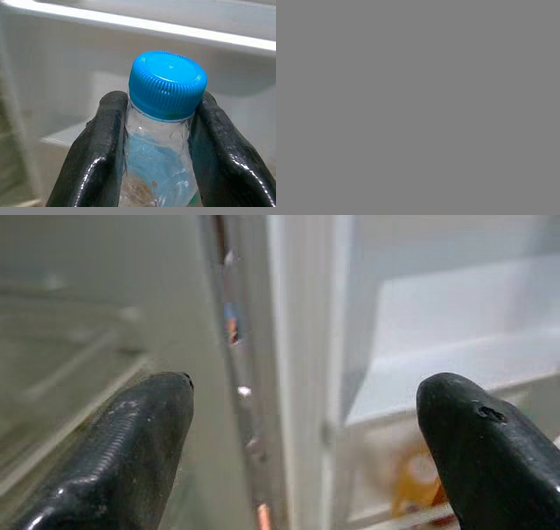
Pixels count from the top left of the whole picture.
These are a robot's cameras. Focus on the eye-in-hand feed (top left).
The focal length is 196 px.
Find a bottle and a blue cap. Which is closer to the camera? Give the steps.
Bottle: at (156, 159), depth ≈ 9.1 cm
Blue cap: at (168, 84), depth ≈ 6.9 cm
Compare the depths: 6.9 < 9.1
Closer: blue cap
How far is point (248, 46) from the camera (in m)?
0.187
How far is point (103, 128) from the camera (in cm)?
6.5
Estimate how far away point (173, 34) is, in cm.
18.7
